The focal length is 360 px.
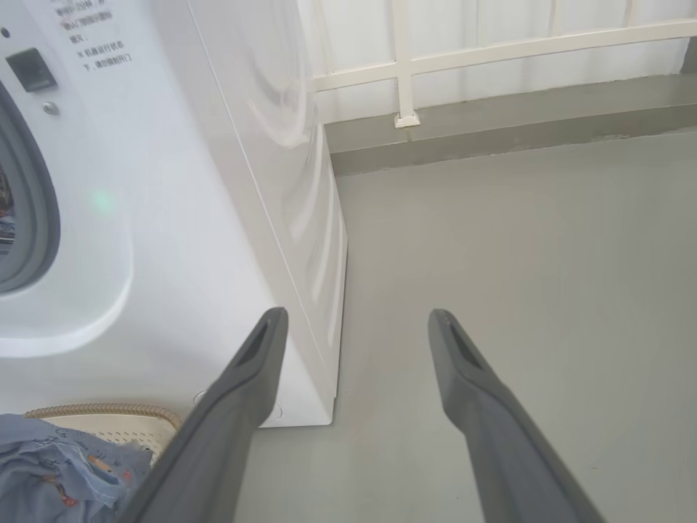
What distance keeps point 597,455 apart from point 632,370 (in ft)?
0.460

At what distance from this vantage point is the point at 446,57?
1.007 meters

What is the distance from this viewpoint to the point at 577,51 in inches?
40.93

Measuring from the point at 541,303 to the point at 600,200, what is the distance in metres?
0.349

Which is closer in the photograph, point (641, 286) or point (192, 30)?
point (192, 30)

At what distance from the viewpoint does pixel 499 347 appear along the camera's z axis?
53.0 centimetres

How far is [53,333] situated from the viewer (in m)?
0.377

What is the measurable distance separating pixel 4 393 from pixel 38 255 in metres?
0.286

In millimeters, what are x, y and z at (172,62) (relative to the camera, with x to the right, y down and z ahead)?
(-98, -111, 204)

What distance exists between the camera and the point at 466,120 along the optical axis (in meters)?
1.056

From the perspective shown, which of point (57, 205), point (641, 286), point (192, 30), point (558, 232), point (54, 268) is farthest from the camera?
point (558, 232)

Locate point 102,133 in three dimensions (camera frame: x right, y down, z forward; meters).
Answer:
(-0.155, -0.080, 0.225)

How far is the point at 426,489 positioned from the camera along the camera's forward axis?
15.54 inches

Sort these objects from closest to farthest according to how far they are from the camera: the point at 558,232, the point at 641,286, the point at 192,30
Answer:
the point at 192,30 < the point at 641,286 < the point at 558,232

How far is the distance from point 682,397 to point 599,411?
104 millimetres

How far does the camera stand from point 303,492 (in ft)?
1.373

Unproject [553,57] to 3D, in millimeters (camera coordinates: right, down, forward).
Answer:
(593, -591, 1057)

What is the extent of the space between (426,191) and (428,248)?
24.2 cm

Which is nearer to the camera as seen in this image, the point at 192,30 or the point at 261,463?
the point at 192,30

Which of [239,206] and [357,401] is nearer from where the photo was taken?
[239,206]

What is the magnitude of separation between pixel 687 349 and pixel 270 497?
592 millimetres

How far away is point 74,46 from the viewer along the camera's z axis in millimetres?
194

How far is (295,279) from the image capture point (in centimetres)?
37.6
